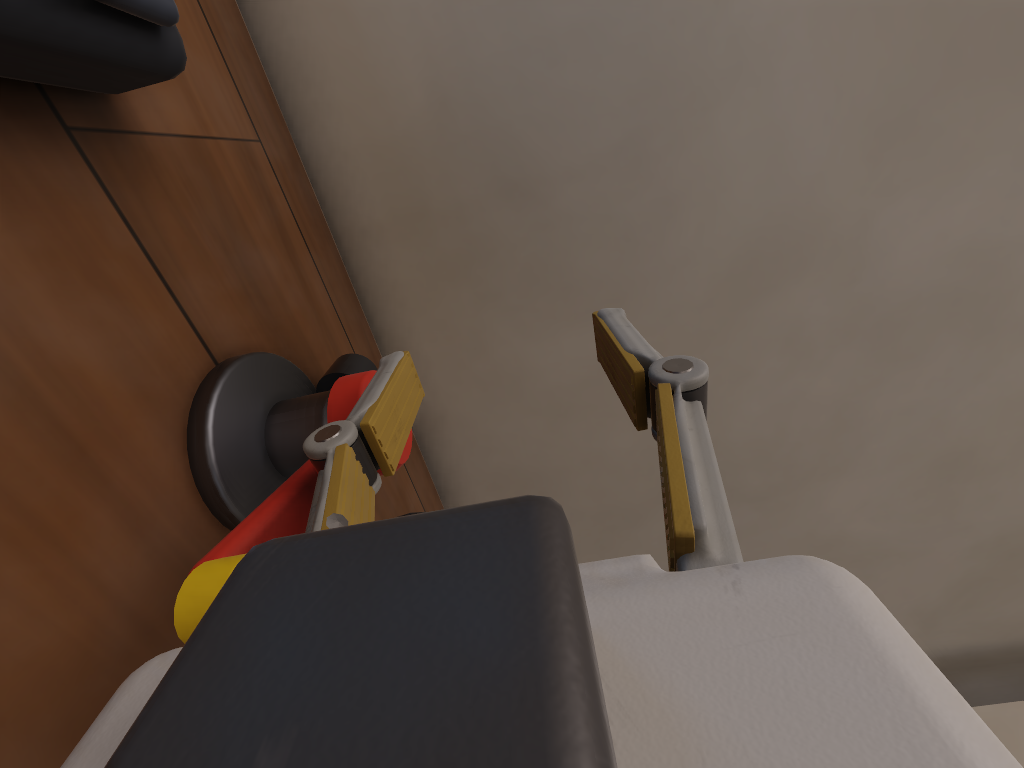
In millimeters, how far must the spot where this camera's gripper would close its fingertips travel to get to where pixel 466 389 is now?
271

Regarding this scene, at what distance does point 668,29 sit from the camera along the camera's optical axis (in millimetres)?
296

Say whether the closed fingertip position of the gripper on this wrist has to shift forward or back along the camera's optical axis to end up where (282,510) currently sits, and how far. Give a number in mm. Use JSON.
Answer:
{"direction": "back", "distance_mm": 43}

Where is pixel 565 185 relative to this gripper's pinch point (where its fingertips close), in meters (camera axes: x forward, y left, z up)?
(0.172, -0.049, 0.163)

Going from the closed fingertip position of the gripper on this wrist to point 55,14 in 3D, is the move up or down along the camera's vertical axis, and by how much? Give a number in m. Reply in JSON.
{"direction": "up", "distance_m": 0.095}

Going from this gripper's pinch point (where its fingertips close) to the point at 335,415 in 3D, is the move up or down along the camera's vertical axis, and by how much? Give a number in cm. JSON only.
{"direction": "down", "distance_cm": 2.1}

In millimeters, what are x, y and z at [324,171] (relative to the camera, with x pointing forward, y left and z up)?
(334, 155, 175)

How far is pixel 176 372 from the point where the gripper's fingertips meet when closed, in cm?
14.2

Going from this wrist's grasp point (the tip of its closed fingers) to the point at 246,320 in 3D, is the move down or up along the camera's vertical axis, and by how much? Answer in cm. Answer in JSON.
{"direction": "up", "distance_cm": 2.9}

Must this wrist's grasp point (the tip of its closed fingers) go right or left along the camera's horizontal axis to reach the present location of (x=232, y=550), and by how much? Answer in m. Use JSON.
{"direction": "left", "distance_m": 0.072}

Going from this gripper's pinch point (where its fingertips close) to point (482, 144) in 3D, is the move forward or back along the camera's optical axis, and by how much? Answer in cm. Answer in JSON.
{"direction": "forward", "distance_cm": 15.5}

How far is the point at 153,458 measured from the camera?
0.517 ft

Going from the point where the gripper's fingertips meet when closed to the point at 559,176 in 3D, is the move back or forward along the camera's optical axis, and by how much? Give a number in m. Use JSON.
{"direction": "forward", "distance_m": 0.168}

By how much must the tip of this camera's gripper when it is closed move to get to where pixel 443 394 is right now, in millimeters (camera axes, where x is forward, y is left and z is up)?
(269, 72, -17)

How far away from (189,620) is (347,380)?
0.410 feet

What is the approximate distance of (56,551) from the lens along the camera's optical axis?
0.402 feet

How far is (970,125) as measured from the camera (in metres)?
0.331

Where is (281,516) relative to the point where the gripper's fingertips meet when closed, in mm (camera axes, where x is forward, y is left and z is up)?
(-45, 70, -48)
